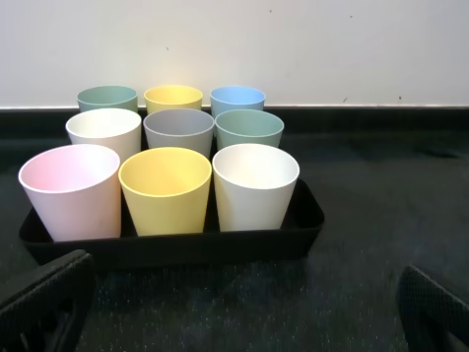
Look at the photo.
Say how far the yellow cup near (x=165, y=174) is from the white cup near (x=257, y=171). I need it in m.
approx. 0.088 m
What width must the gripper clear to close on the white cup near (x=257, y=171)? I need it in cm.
approx. 6.4 cm
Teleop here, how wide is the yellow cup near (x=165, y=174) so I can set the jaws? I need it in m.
approx. 0.064 m
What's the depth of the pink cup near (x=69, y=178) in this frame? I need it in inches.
approx. 11.0 in
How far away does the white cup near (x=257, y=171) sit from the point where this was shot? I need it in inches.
approx. 12.2 in
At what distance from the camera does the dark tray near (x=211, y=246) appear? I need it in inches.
approx. 10.7 in
